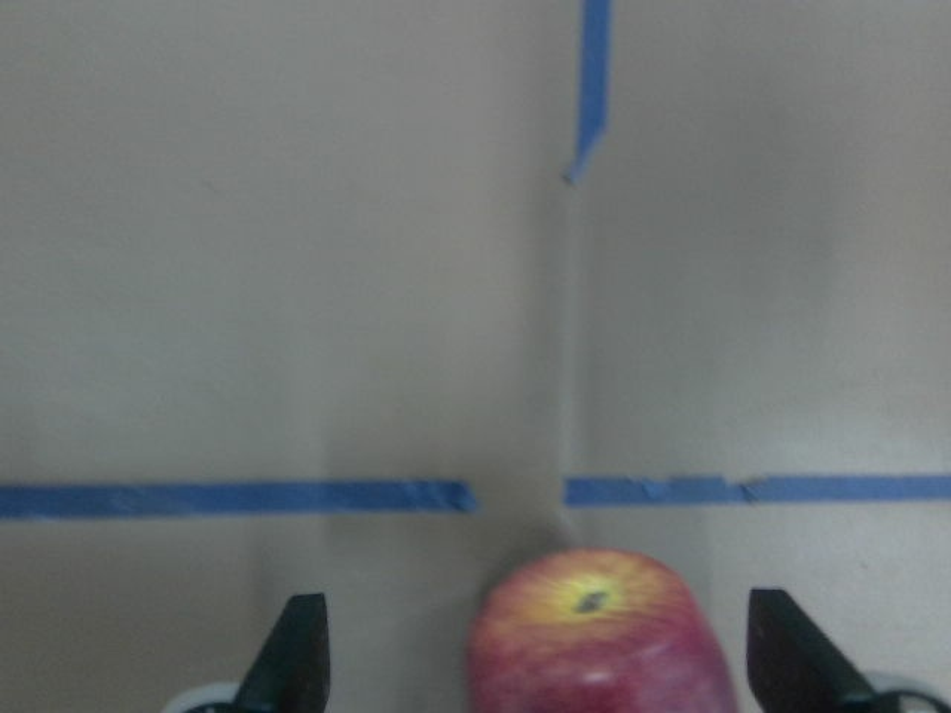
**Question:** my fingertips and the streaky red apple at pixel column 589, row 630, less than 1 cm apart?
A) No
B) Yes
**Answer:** A

